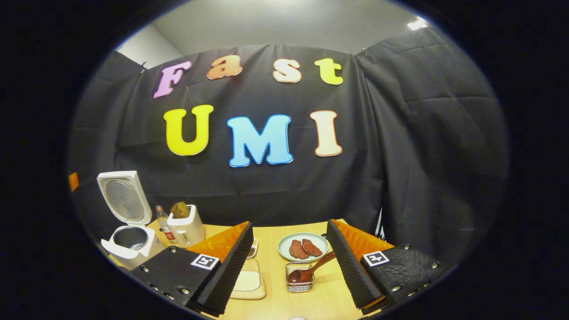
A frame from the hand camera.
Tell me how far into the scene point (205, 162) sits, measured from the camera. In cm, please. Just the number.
72.3

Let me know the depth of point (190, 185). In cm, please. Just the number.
70.1

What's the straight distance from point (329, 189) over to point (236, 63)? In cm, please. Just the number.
108.4

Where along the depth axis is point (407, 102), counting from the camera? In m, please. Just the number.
0.576

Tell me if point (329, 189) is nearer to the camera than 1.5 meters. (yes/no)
yes

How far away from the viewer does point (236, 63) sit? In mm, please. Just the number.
759

